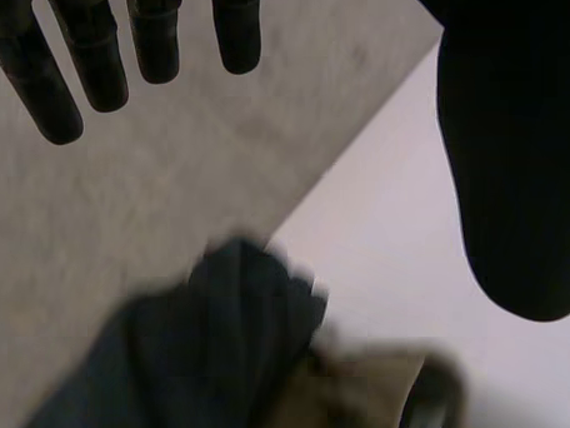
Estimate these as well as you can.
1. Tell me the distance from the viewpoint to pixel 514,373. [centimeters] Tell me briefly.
In camera coordinates, pixel 514,373 has a depth of 21.5 centimeters.
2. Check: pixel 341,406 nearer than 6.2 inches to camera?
Nope.
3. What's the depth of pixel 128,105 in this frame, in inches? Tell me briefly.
From the lens, pixel 128,105 is about 21.7 inches away.
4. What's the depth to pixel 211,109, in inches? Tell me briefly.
Pixel 211,109 is at a depth of 23.3 inches.
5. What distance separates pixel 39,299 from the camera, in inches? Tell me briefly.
Pixel 39,299 sits 19.9 inches from the camera.
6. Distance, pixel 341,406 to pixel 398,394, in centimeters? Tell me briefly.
Pixel 398,394 lies at a distance from pixel 341,406 of about 3.1 centimeters.
